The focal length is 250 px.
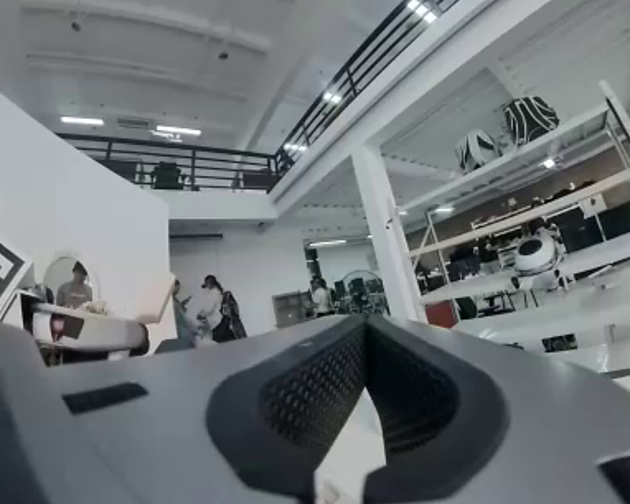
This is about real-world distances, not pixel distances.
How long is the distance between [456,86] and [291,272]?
4.76 m

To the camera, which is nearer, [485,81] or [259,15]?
[485,81]

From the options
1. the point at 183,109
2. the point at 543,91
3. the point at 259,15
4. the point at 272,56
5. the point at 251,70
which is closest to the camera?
the point at 543,91

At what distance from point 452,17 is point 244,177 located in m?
4.34

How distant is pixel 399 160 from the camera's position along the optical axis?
3.40 m

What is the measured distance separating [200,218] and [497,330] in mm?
4095

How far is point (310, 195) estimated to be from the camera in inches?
143.76

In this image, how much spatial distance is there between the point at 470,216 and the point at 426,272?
92.69 inches

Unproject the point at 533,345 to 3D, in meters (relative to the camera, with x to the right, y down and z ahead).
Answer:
(2.303, 1.186, 2.109)

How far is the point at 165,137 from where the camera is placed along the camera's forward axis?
21.226ft

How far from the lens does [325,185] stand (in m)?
3.34

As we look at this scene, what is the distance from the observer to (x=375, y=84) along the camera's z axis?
193.0 cm

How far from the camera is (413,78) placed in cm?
163.7

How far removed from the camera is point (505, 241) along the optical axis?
16.743 ft

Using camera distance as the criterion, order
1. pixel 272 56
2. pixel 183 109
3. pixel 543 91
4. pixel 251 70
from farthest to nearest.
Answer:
pixel 183 109 → pixel 251 70 → pixel 272 56 → pixel 543 91

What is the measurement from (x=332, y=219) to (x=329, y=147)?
2.81 meters

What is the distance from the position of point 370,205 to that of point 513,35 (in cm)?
189.5

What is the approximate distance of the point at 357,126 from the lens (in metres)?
2.35

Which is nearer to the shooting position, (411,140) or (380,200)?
(380,200)

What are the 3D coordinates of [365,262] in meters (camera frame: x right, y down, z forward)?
(1.330, 0.311, 6.654)

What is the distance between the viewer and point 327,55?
188.58 inches

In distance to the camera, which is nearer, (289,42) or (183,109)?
(289,42)

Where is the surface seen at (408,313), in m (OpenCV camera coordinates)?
(0.796, 0.571, 2.116)
